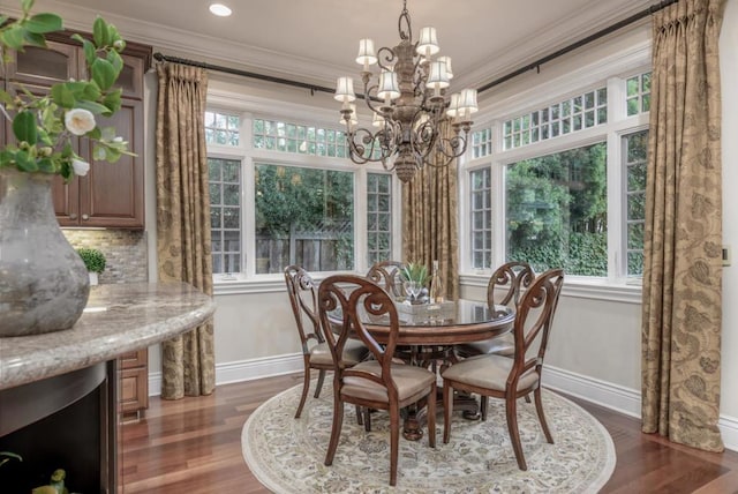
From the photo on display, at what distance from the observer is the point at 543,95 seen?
375 cm

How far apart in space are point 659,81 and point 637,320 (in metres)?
1.61

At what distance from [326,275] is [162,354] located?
5.64 feet

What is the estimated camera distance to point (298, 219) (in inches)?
178

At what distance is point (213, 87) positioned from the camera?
12.9 ft

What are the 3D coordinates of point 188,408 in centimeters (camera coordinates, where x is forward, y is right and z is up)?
(330, -137, -122)

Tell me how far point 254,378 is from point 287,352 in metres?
0.39

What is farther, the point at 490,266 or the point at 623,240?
the point at 490,266

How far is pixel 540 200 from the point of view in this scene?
4.02m

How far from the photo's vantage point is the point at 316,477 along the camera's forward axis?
2.27 m

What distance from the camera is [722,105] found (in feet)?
8.59

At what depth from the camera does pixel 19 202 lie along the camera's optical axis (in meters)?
0.80

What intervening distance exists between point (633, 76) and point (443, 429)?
2.87 meters

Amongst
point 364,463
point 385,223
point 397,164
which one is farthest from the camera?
point 385,223

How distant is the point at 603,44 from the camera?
10.8 feet

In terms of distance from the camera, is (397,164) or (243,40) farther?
(243,40)

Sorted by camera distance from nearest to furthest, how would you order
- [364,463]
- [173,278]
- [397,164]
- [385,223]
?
1. [364,463]
2. [397,164]
3. [173,278]
4. [385,223]

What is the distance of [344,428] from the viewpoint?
285 centimetres

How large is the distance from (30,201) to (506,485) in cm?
228

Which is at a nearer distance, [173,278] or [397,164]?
[397,164]

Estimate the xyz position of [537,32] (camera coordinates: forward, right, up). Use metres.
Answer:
(3.64, 1.41, 1.79)

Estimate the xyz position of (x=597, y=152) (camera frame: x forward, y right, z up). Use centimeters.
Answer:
(347, 182, 75)

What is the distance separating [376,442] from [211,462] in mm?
953
